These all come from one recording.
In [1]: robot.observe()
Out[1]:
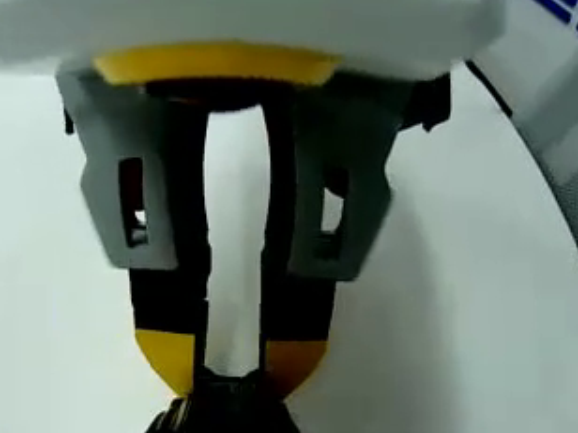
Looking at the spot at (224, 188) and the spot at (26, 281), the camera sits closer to the spot at (26, 281).
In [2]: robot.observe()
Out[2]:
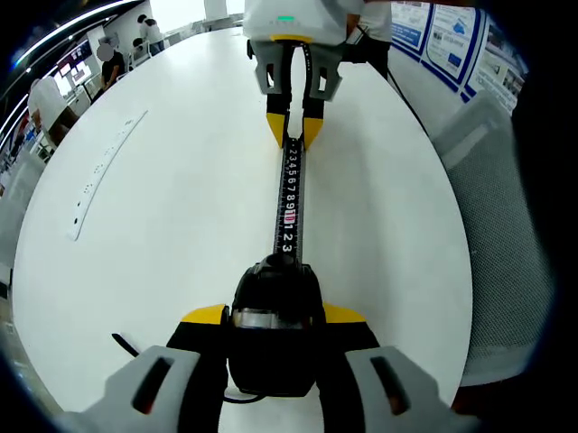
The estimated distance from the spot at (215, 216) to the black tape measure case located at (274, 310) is 12.9 cm.
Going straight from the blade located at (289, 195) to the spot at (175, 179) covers 14.0 cm.
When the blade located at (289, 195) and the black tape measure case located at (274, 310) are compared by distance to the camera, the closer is the black tape measure case.
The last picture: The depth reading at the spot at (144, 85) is 38.3 cm.
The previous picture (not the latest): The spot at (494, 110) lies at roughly 34.6 cm from the camera.
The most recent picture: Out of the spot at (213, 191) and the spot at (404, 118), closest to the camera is the spot at (213, 191).
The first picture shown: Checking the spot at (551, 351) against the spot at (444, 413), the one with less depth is the spot at (444, 413).
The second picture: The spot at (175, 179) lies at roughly 20.2 cm from the camera.
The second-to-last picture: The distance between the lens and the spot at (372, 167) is 10.0 cm.
